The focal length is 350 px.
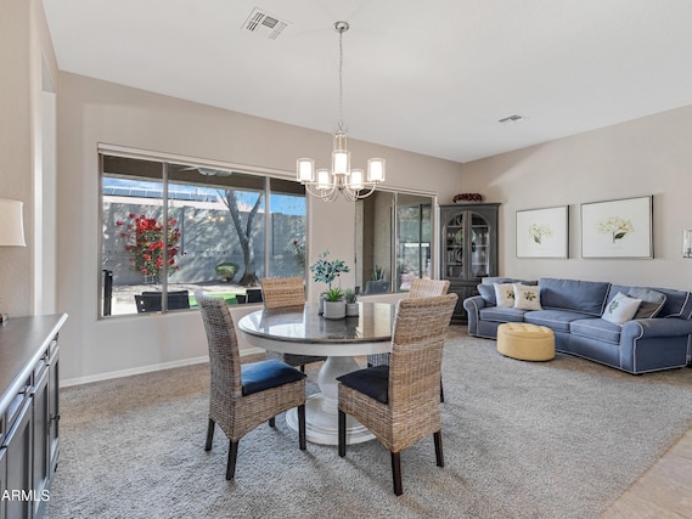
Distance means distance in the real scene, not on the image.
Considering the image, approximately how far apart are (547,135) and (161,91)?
5.14 meters

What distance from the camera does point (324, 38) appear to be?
2.85 m

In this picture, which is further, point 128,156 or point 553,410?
point 128,156

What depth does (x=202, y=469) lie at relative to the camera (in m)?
2.09

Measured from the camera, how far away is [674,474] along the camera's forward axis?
79.1 inches

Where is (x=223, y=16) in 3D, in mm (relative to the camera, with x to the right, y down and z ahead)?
(-893, -1773, 2591)

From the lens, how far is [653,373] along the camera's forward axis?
11.9ft

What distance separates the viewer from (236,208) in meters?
4.51

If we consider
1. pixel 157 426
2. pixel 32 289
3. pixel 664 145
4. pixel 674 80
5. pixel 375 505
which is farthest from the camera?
pixel 664 145

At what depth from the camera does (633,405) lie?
114 inches

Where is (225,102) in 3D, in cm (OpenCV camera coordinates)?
(-138, -180, 408)

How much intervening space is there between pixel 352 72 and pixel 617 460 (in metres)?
3.65

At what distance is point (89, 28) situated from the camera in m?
2.77

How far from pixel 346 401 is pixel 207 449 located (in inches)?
37.7

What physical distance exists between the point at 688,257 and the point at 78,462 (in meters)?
5.97

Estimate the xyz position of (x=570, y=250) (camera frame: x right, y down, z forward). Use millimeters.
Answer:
(3371, -126, 5211)

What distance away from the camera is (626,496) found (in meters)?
1.83

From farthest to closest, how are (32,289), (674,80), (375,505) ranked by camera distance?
(674,80), (32,289), (375,505)

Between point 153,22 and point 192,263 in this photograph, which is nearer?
point 153,22

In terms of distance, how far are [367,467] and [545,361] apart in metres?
2.92

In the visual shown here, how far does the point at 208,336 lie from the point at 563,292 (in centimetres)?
480

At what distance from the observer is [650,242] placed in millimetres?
4366

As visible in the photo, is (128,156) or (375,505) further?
(128,156)
